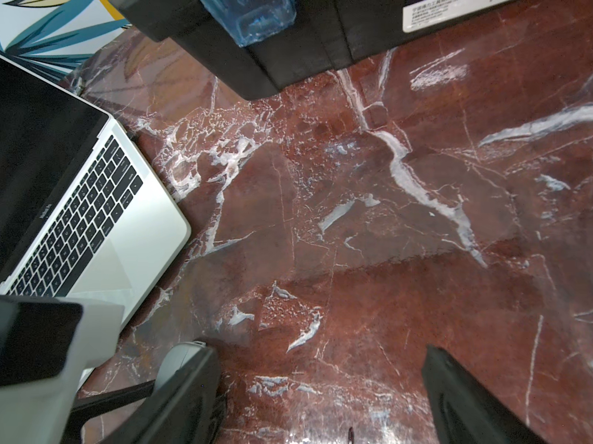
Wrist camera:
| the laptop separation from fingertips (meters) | 0.359 |
